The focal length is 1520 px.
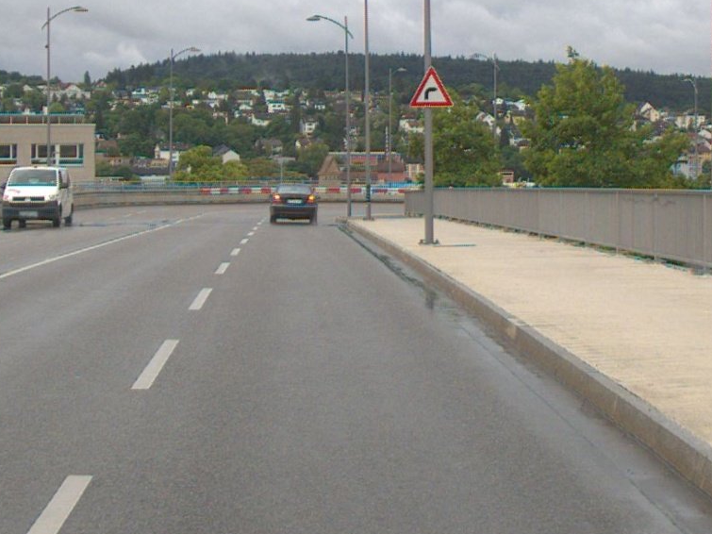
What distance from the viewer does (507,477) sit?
7.48 m

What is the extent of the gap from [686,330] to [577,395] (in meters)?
2.46

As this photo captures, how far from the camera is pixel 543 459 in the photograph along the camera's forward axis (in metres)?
8.00

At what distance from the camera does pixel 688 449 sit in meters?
7.89

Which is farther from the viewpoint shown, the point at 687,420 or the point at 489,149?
the point at 489,149

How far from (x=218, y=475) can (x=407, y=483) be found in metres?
0.94

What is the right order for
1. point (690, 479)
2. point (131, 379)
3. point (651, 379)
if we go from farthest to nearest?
point (131, 379), point (651, 379), point (690, 479)

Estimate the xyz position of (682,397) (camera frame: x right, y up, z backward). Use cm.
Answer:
(191, -72, -904)

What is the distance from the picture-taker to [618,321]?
13353 millimetres

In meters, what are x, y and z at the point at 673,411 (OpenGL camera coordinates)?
(1.77, -0.77, -8.58)

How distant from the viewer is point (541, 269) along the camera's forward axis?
20307 millimetres

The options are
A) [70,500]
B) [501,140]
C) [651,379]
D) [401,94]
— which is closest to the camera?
[70,500]

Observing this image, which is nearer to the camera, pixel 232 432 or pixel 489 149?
pixel 232 432

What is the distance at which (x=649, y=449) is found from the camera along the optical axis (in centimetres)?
838

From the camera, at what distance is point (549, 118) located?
54.7 m

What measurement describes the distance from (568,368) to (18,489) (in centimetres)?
519

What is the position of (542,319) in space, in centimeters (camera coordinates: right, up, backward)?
(166, -44, -1362)

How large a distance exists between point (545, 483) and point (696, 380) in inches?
103

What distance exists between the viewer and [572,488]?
727 centimetres

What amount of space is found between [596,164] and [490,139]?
10946 mm

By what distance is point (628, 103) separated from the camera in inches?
2186

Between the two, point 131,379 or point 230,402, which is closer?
point 230,402

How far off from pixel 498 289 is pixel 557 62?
3821 cm
